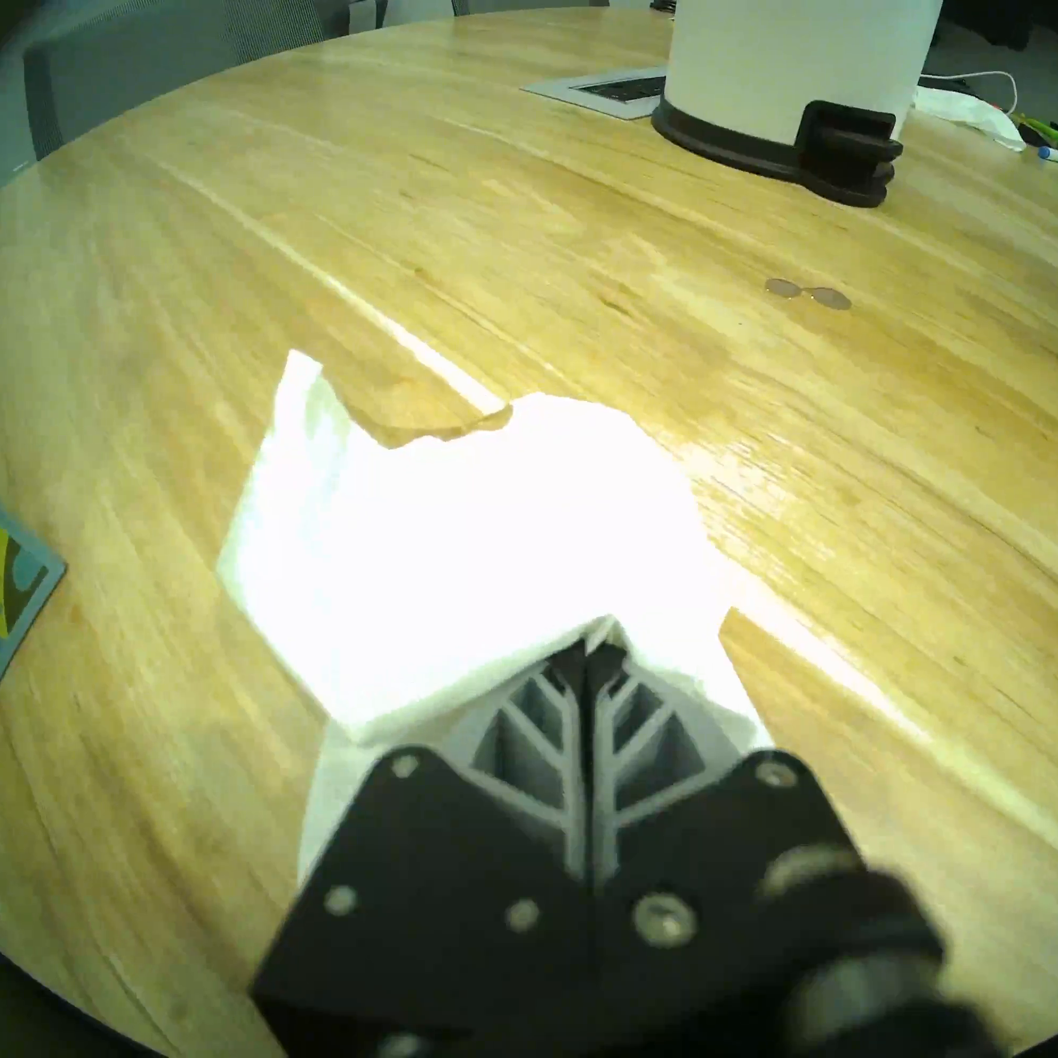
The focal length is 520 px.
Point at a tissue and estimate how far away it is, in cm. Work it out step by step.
Position in the image: (446, 533)
Edges: (256, 626), (696, 506)
Size in the image = √((696 - 256)² + (626 - 506)²) = 456 px
Actual size ≈ 11.8 cm
Depth = focal length · actual size / size in the image = 520 · 11.8 / 456 = 13.5 cm
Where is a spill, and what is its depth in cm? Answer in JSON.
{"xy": [828, 299], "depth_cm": 21.9}
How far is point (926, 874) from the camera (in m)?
0.097
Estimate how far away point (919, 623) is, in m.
0.132
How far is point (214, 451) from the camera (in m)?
0.147
